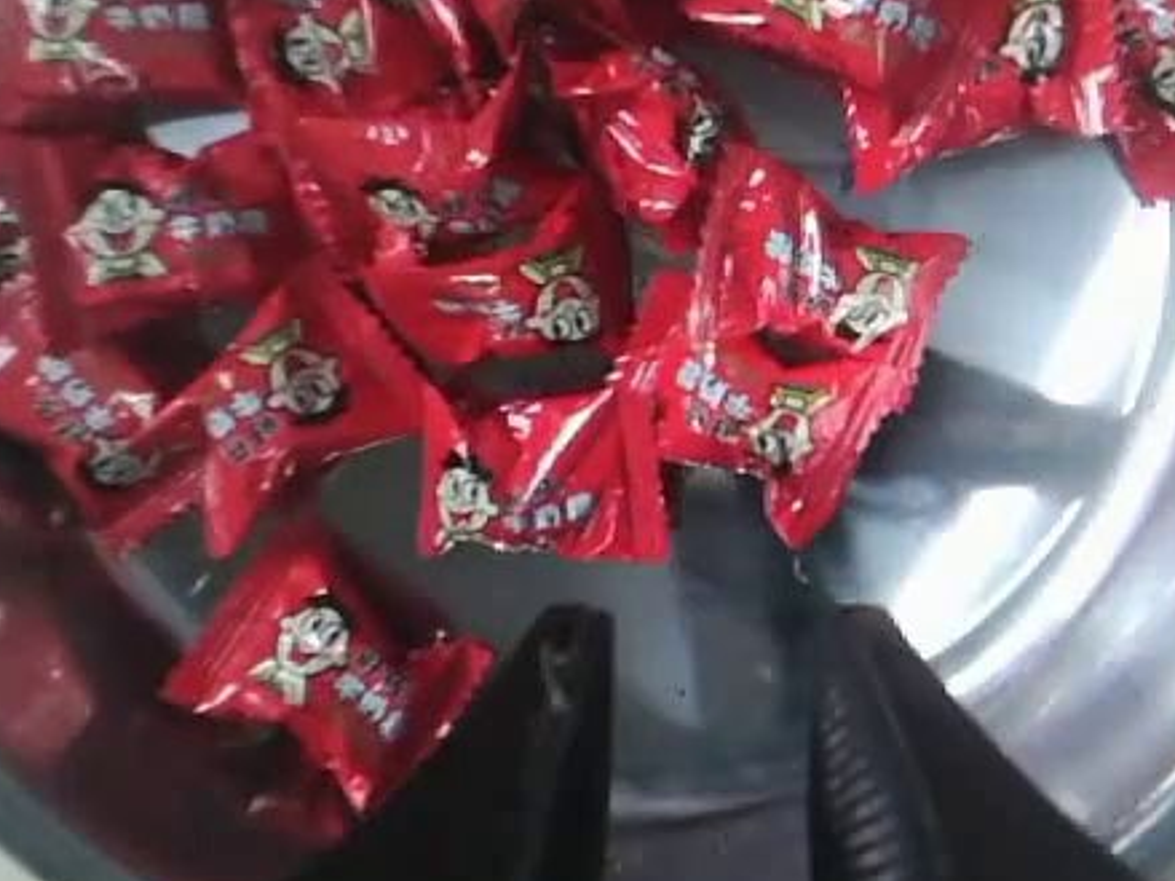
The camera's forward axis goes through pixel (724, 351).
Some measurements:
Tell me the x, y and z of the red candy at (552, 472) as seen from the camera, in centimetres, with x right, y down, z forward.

(-2.5, 1.8, 19.3)

